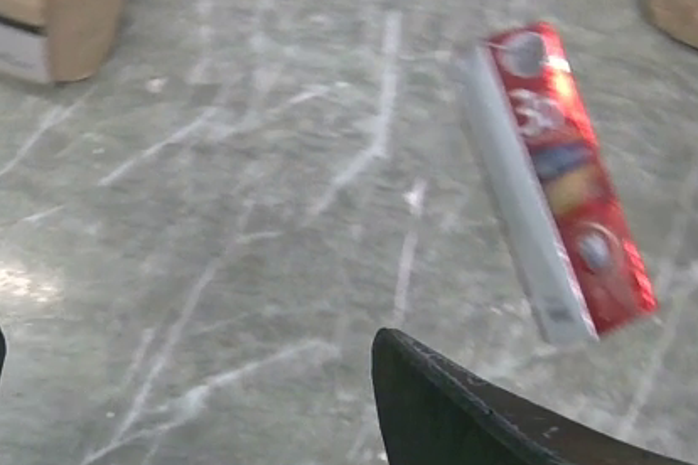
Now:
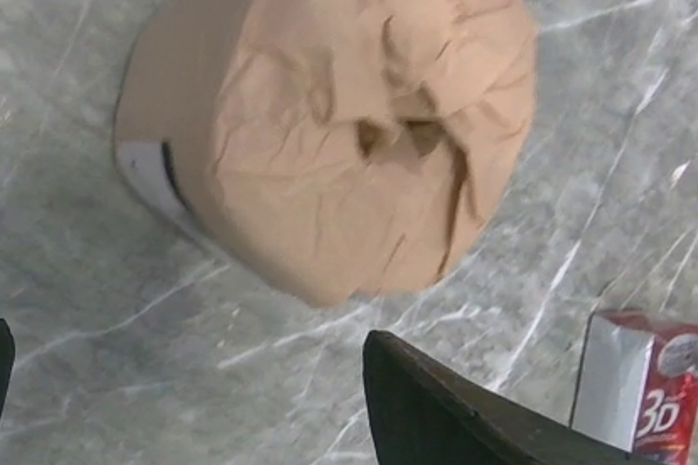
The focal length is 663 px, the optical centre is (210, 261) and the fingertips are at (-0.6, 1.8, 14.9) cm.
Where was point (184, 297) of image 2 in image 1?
[49, 136]
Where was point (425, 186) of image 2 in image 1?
out of view
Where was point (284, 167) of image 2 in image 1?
out of view
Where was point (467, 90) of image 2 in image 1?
out of view
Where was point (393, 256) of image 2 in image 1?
out of view
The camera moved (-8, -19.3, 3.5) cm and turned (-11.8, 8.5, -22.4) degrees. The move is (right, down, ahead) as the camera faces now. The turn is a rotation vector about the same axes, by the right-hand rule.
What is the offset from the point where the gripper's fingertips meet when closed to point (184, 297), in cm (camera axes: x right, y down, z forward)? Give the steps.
In image 1: (49, 136)
Lens distortion: small
Corrected for the turn = (49, 136) rotated by (11.8, -8.5, 22.4) degrees = (23, -100)
Disparity in y = -100 - 297 = -397 px
Pixels from centre = -100 - 261 = -361 px
Depth = (focal length × move down - pixels from centre × move ahead) / disparity = (663 × (-19.3) - (-361) × 3.5) / (-397) = (-12795.9 - (-1263.5)) / (-397) = -11532.4 / (-397) = 29.0 cm
Right of the camera = (x - centre x) × depth / focal length = (184 - 210) × 29.0 / 663 = -1.1 cm
Down from the camera = (y - centre y) × depth / focal length = (297 - 261) × 29.0 / 663 = 1.6 cm
Offset = (right, down, depth) - fingertips = (-1.1, 1.6, 29.0) - (-0.6, 1.8, 14.9) = (-0.5, -0.2, 14.1) cm
Between the fingers? no
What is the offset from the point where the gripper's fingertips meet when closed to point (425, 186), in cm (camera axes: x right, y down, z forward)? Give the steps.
In image 1: out of view, so can't triangulate
Depth ≈ 18.1 cm
Right of the camera = (x - centre x) × depth / focal length = (425 - 210) × 18.1 / 663 = 5.9 cm
Down from the camera = (y - centre y) × depth / focal length = (186 - 261) × 18.1 / 663 = -2.0 cm
Offset = (right, down, depth) - fingertips = (5.9, -2.0, 18.1) - (-0.6, 1.8, 14.9) = (6.5, -3.8, 3.2) cm
Between the fingers? no
